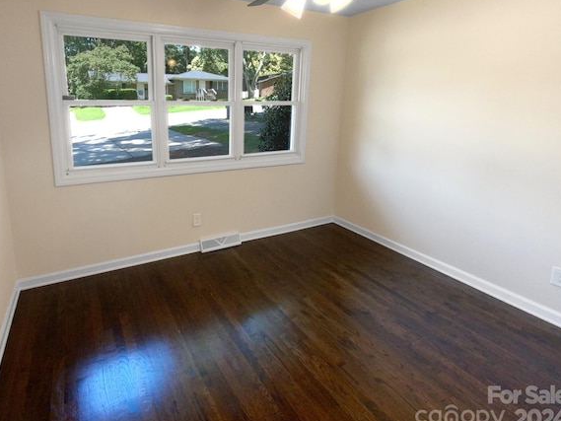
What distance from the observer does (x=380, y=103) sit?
390 centimetres

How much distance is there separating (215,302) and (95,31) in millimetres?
2336

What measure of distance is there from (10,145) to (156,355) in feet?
6.26

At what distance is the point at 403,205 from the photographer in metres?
3.82

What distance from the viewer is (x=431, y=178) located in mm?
3501

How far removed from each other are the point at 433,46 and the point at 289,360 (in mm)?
2872

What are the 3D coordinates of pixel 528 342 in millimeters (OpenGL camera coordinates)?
(1649, -877, -2501)

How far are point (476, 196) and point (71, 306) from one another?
3329mm

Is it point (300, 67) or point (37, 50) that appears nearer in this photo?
point (37, 50)

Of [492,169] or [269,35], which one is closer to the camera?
[492,169]

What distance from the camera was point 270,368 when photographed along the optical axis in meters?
2.20

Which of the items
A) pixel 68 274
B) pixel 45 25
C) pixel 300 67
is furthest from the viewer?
pixel 300 67

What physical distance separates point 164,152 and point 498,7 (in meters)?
2.93

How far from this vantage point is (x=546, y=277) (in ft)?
9.01

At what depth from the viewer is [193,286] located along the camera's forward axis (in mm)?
3109

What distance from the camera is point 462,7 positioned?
2.99 metres

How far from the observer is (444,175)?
3375 millimetres

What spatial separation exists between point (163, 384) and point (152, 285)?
3.91 ft

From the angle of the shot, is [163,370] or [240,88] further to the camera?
[240,88]

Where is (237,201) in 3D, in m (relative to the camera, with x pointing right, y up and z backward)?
(-0.46, 0.09, -3.93)

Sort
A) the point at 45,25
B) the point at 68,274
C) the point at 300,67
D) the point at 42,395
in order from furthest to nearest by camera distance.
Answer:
1. the point at 300,67
2. the point at 68,274
3. the point at 45,25
4. the point at 42,395

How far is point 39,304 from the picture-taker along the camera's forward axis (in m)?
2.78

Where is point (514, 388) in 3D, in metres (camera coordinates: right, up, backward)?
(1.30, -1.00, -2.10)
